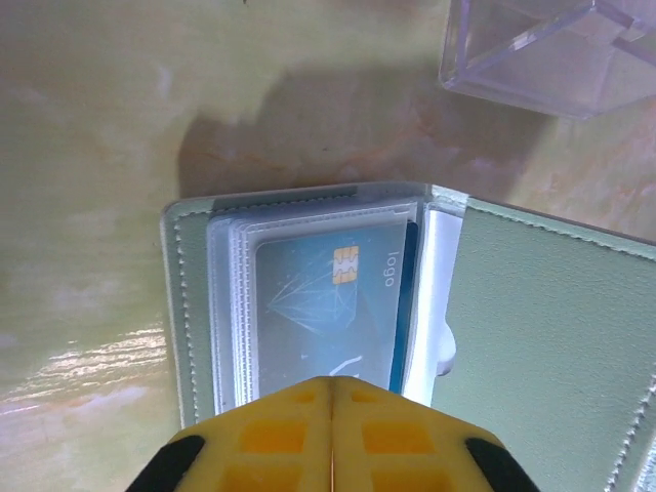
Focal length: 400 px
> How far is the holder at (543, 309) from me, looking through this camera? Measure in millimeters.
97
> Which is at a greater distance from the camera, the spot at pixel (86, 168) or the card at (319, 301)?
card at (319, 301)
> What is the depth value of the spot at pixel (601, 134)? Measure in millimeters.
211
> dist the card at (319, 301) to the holder at (543, 309)? Measure in millimeters.
57
> Say the depth of the spot at pixel (628, 353). Measure in millimeters.
86
> nearer the camera? the spot at pixel (570, 89) or the spot at pixel (633, 94)
spot at pixel (570, 89)
> How long would a straight line from the spot at pixel (628, 353) to the spot at pixel (601, 134) be? Measure in millimeters.
170
> How far does the spot at pixel (178, 234) lie from the point of view of this shot? Measure in millimeters.
97
